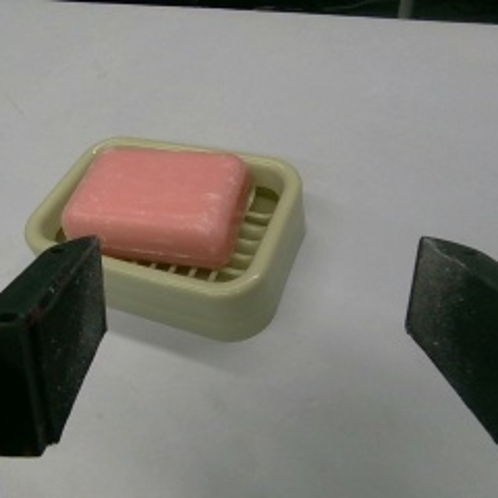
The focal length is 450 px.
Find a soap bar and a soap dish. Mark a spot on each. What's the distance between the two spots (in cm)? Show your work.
Soap bar: pixel (156, 200), depth ≈ 19.4 cm
Soap dish: pixel (218, 303), depth ≈ 17.9 cm
Difference across the image ≈ 5.0 cm
Depth difference = 19.4 - 17.9 = 1.5 cm
Total distance = sqrt(difference across the image^2 + depth difference^2) = sqrt(5.0^2 + 1.5^2) = 5.2 cm
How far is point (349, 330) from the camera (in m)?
0.191
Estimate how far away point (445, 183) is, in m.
0.236
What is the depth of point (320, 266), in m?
0.214
